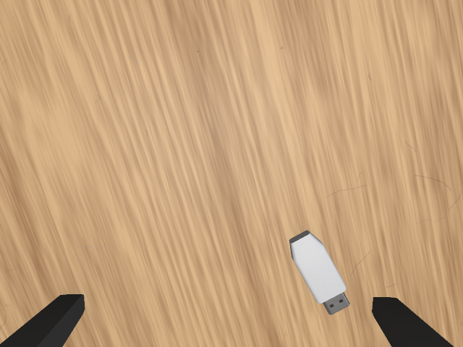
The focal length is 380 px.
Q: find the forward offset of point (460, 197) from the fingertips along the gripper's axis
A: 0.2 inches
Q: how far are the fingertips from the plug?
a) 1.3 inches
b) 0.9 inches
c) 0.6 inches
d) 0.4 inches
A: a
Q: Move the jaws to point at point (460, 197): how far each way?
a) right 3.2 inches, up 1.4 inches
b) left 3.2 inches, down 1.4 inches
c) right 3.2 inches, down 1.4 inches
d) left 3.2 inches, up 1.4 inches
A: a
